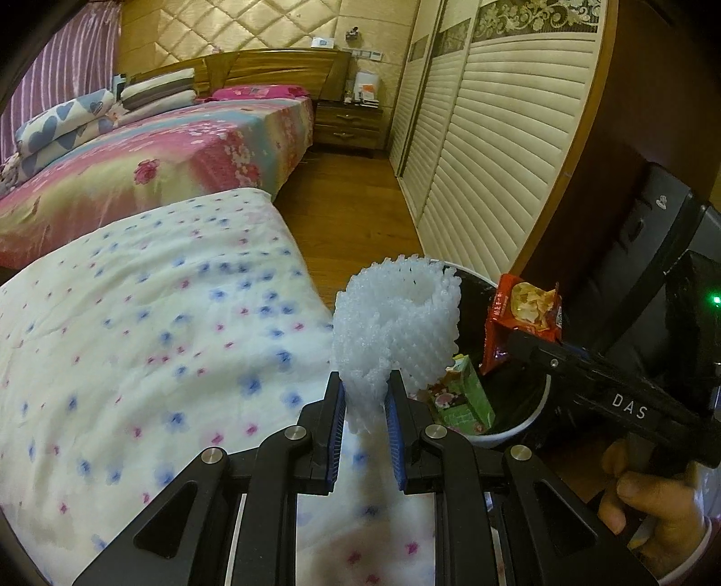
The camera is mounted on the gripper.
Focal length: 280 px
which one is more distant point (x=193, y=262) or point (x=290, y=151) Answer: Point (x=290, y=151) is further.
point (x=534, y=291) or point (x=513, y=332) nearer to camera Answer: It's point (x=513, y=332).
From the camera's point of view, is point (x=454, y=220) more than 420 mm away? Write 1 for yes and 0 for no. Answer: 1
Would point (x=362, y=143) be farther from the viewpoint than point (x=228, y=95)? Write 1 for yes and 0 for no. Answer: 1
